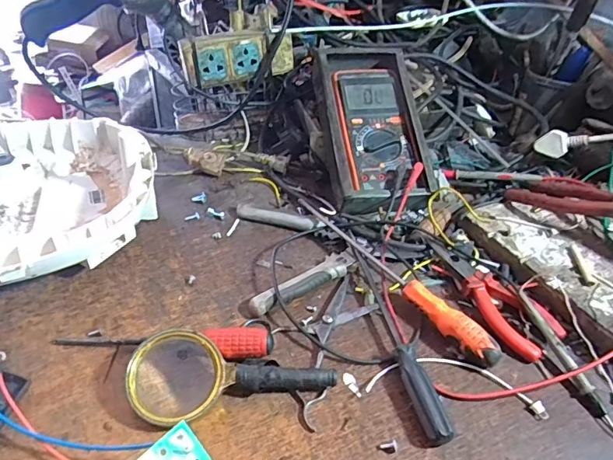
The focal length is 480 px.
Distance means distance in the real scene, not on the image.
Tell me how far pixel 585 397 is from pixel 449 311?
0.388 feet

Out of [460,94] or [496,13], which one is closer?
[460,94]

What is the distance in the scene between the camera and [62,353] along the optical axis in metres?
0.377

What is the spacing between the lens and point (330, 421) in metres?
0.347

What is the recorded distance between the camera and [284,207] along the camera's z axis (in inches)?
21.77

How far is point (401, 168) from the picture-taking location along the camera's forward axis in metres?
0.529

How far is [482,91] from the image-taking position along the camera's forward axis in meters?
0.693

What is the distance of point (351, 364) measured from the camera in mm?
387

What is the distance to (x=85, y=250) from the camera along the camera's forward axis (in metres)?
0.409

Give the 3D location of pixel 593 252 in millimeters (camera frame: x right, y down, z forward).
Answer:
(285, 23, 477)

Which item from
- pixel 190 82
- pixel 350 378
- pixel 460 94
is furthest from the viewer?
pixel 460 94

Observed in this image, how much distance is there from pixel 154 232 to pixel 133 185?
65 millimetres

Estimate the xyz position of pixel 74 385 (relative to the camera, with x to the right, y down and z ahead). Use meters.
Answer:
(-0.173, 0.115, 0.357)

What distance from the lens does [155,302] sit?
0.424 metres

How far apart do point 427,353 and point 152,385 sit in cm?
22.1

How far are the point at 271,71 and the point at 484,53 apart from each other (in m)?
0.384

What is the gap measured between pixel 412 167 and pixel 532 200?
0.131 meters

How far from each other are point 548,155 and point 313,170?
28.5 cm

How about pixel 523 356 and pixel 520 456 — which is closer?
pixel 520 456

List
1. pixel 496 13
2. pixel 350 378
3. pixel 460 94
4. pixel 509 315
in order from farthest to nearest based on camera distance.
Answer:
1. pixel 496 13
2. pixel 460 94
3. pixel 509 315
4. pixel 350 378

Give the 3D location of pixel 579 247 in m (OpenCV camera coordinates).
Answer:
(0.273, 0.017, 0.479)

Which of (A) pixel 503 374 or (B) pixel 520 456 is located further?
(A) pixel 503 374

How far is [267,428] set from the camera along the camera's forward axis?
0.339 m
